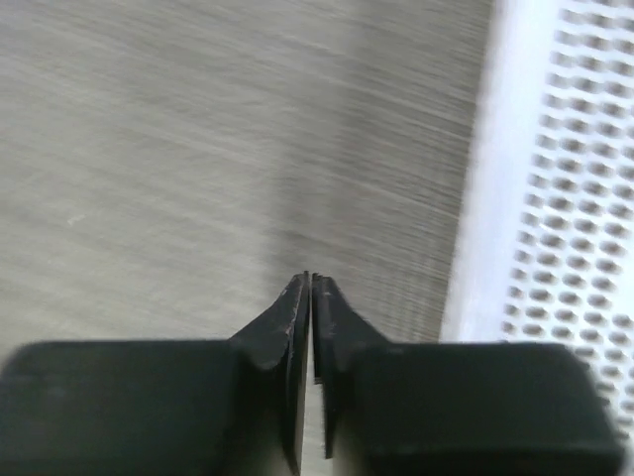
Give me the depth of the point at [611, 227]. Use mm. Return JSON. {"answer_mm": 194}
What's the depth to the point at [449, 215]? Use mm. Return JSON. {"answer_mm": 196}
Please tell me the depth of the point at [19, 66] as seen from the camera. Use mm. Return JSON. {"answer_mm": 178}
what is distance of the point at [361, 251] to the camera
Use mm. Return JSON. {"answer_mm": 198}
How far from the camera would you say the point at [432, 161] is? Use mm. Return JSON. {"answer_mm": 192}
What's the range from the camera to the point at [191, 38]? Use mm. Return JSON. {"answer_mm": 179}
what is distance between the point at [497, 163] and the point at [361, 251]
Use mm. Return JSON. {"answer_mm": 80}
